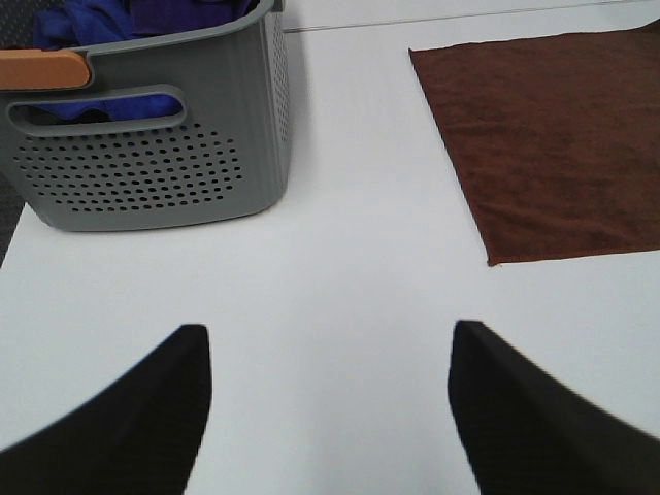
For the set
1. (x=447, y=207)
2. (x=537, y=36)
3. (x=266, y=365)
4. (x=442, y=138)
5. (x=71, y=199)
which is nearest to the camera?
(x=266, y=365)

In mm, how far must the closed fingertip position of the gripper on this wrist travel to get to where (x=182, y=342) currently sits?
35

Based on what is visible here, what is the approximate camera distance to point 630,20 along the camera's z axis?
66.6 centimetres

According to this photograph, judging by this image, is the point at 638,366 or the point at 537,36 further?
the point at 537,36

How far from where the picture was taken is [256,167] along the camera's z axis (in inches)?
16.95

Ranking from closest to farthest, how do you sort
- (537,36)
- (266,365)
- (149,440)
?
1. (149,440)
2. (266,365)
3. (537,36)

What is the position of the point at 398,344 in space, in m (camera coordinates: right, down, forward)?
(0.054, 0.092, 0.389)

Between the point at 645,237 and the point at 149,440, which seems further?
the point at 645,237

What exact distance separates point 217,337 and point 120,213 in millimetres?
143

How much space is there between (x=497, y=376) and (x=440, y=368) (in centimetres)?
29.7

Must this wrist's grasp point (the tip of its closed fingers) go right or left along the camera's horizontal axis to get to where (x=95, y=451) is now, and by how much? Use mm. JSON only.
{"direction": "left", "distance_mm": 31}

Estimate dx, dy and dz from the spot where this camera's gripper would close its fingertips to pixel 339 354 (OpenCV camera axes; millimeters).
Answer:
(9, 66, 265)

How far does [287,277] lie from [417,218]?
0.436 feet

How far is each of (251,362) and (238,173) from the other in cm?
15.4

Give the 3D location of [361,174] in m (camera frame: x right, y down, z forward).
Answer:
(0.033, -0.050, 0.508)

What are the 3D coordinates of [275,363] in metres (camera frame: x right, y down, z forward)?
(-0.039, 0.104, 0.383)

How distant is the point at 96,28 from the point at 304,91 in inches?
8.91

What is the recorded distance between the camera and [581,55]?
0.62 meters

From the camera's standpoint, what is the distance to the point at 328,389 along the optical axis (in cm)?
36.8

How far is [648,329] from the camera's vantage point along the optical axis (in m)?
0.39

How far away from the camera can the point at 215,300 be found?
421mm

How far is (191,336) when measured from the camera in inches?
4.18

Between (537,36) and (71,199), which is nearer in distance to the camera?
(71,199)

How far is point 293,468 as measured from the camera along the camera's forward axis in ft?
1.10

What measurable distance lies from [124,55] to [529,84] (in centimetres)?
45.0

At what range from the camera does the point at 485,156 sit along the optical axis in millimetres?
516

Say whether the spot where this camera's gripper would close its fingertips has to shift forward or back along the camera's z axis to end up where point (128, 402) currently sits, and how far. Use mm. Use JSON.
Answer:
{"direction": "back", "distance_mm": 38}
